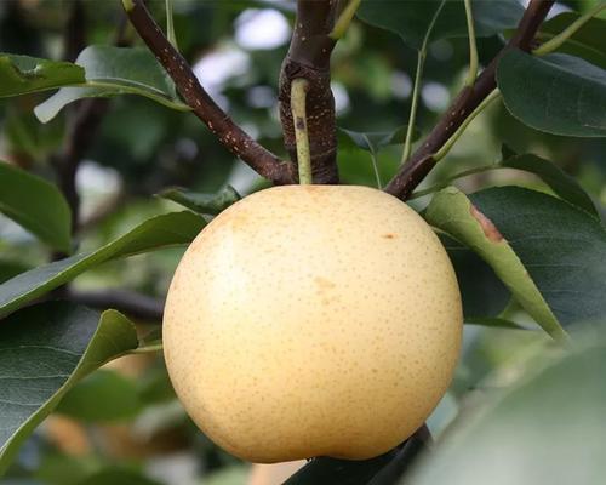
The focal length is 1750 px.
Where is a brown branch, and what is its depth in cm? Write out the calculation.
Position in the image: (120, 302)
Edges: (62, 296), (163, 309)
Apparent size = sqrt((163 - 62)**2 + (309 - 296)**2) = 102 px
True size ~ 4.6 cm
Depth = focal length * true size / apparent size = 1750 * 4.6 / 102 = 78.9 cm
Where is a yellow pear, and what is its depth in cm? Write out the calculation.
Position in the image: (312, 324)
Edges: (169, 370), (455, 278)
Apparent size = sqrt((455 - 169)**2 + (370 - 278)**2) = 300 px
True size ~ 7.8 cm
Depth = focal length * true size / apparent size = 1750 * 7.8 / 300 = 45.5 cm
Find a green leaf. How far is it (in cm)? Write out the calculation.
Position in the image: (533, 167)
Edges: (417, 192), (589, 197)
Apparent size = sqrt((589 - 417)**2 + (197 - 192)**2) = 172 px
True size ~ 5.6 cm
Depth = focal length * true size / apparent size = 1750 * 5.6 / 172 = 57.0 cm
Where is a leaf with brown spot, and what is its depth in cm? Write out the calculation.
Position in the image: (491, 252)
Edges: (438, 193), (566, 337)
Apparent size = sqrt((566 - 438)**2 + (337 - 193)**2) = 193 px
True size ~ 5.2 cm
Depth = focal length * true size / apparent size = 1750 * 5.2 / 193 = 47.2 cm
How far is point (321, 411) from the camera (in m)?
0.446
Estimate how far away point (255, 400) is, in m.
0.447
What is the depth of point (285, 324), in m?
0.442
